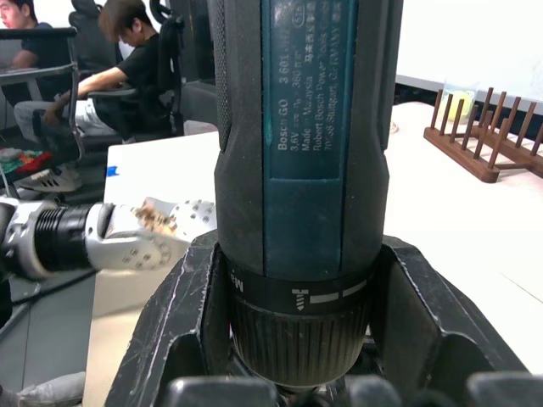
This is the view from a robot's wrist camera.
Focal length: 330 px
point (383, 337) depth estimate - 3.1 inches
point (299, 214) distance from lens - 2.5 inches
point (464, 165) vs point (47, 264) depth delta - 11.6 inches
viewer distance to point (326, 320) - 2.8 inches
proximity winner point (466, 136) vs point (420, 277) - point (420, 277)
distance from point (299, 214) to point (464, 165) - 23.2 inches
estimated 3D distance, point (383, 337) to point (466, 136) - 25.3 inches
